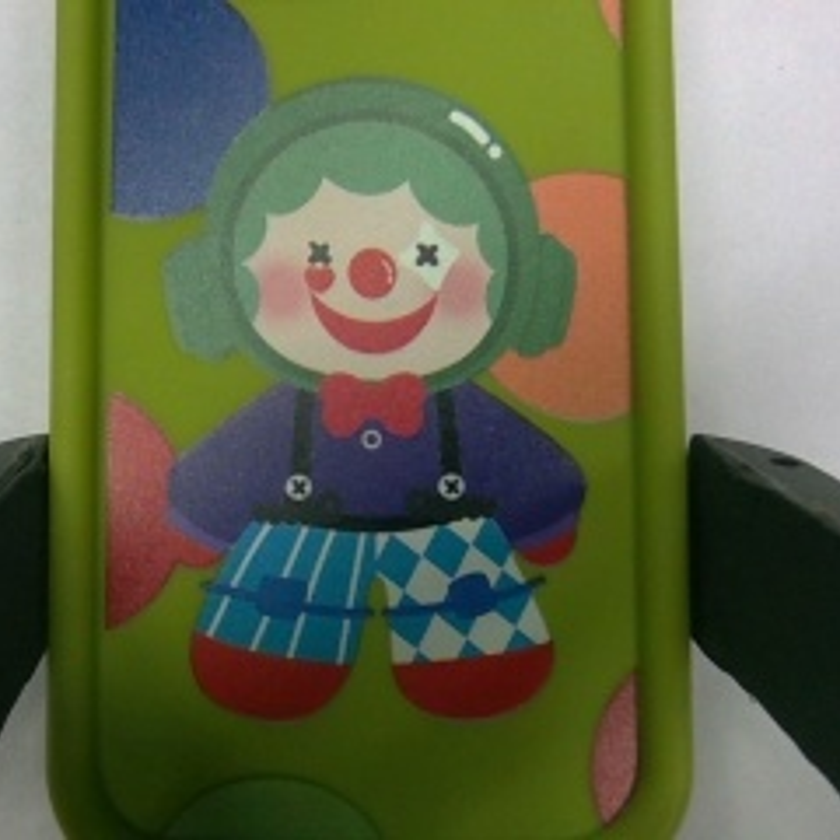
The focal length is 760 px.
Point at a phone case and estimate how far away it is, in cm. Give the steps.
Pixel: (372, 621)
Endpoints: (54, 419), (680, 419)
Size in pixels = 680 − 54 = 626 px
True size ≈ 6.9 cm
Distance = focal length × true size ÷ size in pixels = 760 × 6.9 ÷ 626 = 8.4 cm
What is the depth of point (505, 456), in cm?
8.4
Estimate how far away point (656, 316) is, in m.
0.084
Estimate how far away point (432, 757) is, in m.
0.082
